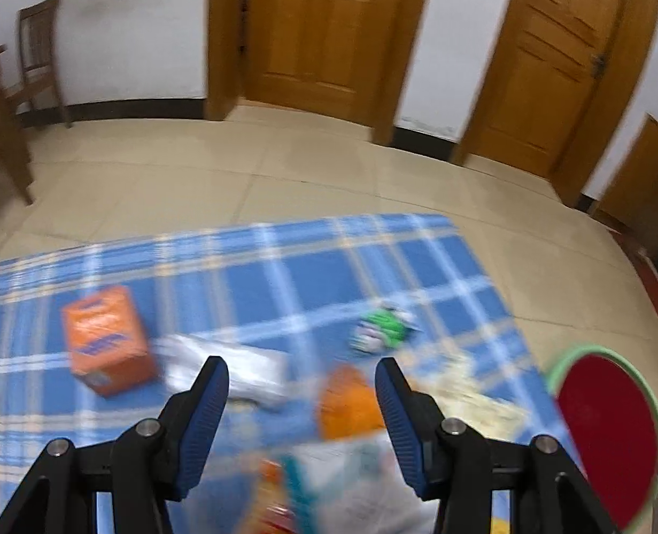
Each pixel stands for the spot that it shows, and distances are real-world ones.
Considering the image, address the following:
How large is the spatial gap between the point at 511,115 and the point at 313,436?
2.073m

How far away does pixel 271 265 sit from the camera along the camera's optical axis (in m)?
0.255

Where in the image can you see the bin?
(609, 439)

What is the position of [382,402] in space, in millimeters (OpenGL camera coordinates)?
(19, -47, -106)

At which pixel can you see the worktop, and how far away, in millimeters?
(363, 257), 278 millimeters

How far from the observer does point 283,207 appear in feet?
3.853

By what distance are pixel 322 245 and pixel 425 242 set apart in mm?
103

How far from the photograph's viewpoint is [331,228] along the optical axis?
295 millimetres

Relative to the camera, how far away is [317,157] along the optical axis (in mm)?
1439

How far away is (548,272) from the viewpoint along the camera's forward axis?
1219 mm

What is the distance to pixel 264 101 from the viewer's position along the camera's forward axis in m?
1.776

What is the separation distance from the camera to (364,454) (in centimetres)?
12.9

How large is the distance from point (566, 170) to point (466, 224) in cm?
117.4

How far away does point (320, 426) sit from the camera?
17.4 cm

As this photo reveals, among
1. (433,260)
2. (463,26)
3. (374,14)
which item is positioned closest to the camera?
(433,260)

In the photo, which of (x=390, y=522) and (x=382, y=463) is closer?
(x=390, y=522)

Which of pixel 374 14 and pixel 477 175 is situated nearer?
pixel 374 14

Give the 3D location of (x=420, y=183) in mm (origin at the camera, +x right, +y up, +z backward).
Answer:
(426, 387, -1449)

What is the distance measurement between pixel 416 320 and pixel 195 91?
1.735 meters
